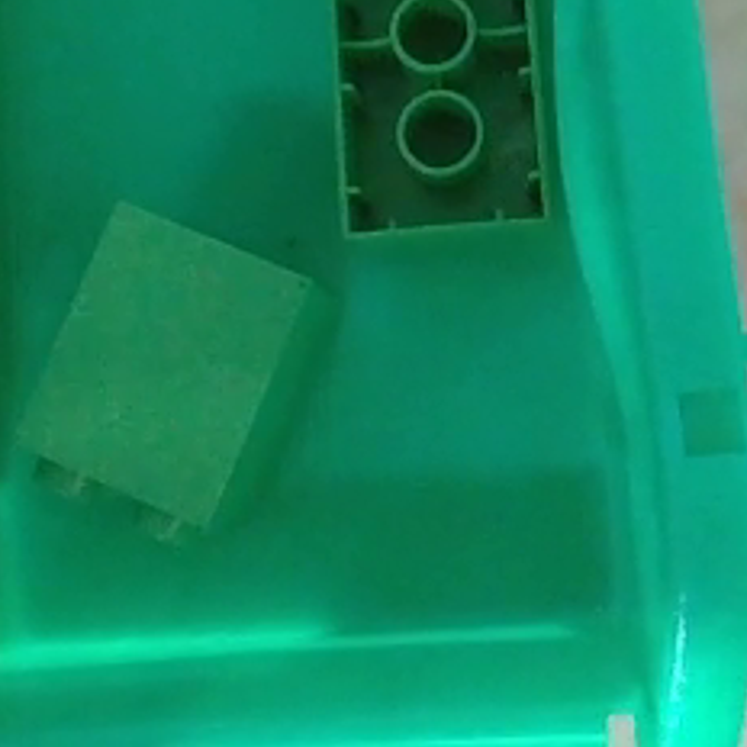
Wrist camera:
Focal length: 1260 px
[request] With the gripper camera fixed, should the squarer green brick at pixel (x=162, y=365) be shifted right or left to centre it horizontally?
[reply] Right.
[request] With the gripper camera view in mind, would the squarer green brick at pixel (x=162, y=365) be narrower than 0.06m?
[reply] Yes.
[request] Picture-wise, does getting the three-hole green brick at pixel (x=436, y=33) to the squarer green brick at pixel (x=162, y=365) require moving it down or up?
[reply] Down.
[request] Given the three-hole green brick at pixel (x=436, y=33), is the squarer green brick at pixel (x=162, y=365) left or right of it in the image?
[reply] Left.
